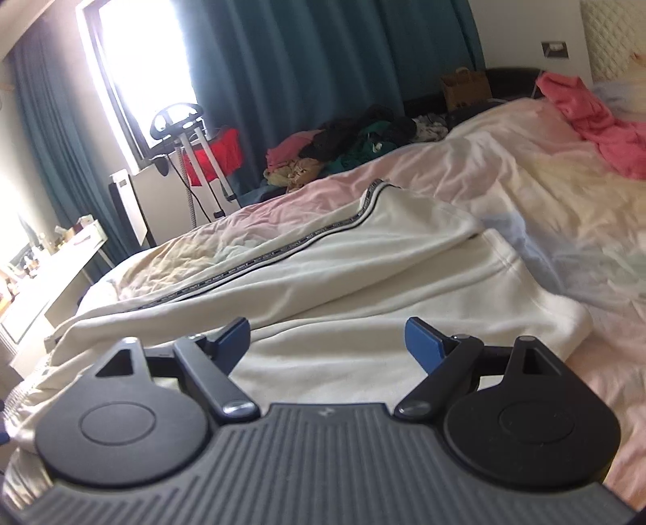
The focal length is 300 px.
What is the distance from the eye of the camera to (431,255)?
1.279 feet

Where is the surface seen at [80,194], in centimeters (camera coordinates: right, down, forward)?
(-170.8, -38.1, 151.7)

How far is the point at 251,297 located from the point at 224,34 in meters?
1.595

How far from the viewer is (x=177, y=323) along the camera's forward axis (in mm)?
424

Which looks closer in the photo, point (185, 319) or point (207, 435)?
point (207, 435)

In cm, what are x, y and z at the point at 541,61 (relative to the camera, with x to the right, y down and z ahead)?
(111.7, -98.6, 104.1)

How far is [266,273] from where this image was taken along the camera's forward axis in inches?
20.04

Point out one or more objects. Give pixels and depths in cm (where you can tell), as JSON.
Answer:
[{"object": "red cloth", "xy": [229, 152], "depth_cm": 129.8}, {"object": "bed sheet", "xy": [505, 174], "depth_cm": 51.8}, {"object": "pink garment", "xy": [598, 121]}]

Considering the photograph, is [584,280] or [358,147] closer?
[584,280]

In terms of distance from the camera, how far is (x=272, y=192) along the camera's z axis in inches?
56.65

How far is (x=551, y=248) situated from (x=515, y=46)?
5.226 feet

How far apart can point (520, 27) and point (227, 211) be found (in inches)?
73.56

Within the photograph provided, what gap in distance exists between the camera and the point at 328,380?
0.292m

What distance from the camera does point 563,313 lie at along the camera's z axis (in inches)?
9.11

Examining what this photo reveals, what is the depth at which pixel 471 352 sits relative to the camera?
0.080 metres

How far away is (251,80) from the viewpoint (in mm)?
1427

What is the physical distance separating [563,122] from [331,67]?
1.285 meters

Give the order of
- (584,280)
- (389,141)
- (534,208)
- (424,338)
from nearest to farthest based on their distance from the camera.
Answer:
(424,338), (584,280), (534,208), (389,141)
